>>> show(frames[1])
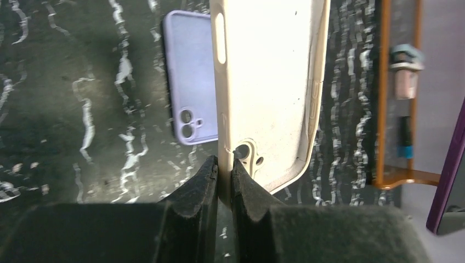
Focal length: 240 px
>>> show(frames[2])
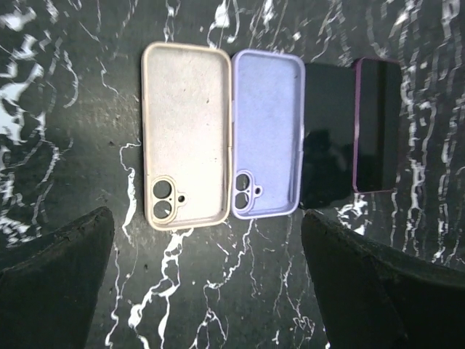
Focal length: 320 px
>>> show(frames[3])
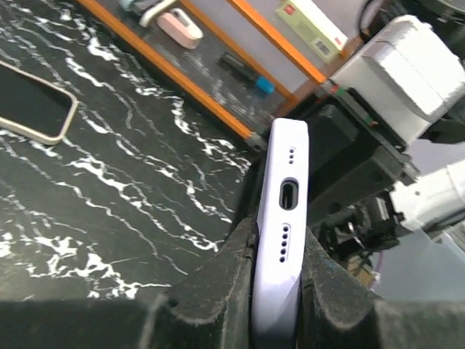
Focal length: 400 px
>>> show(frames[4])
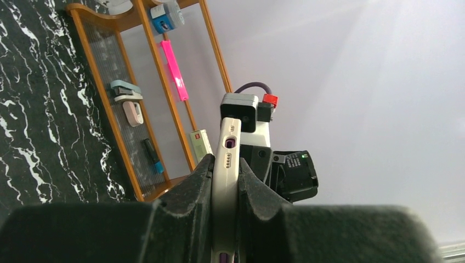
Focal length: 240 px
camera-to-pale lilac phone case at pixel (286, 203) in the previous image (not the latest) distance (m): 0.11
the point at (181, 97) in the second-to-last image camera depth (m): 0.62
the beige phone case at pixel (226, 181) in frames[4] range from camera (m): 0.11
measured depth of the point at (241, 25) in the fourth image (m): 0.71
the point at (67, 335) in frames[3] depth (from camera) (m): 0.03
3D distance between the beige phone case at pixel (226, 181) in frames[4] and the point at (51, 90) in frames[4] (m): 0.46
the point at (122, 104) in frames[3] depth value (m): 0.55
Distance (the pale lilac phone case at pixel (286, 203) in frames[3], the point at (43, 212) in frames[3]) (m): 0.38
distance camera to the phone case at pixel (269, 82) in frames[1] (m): 0.13
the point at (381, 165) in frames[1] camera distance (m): 0.53
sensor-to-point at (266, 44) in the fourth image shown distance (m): 0.71
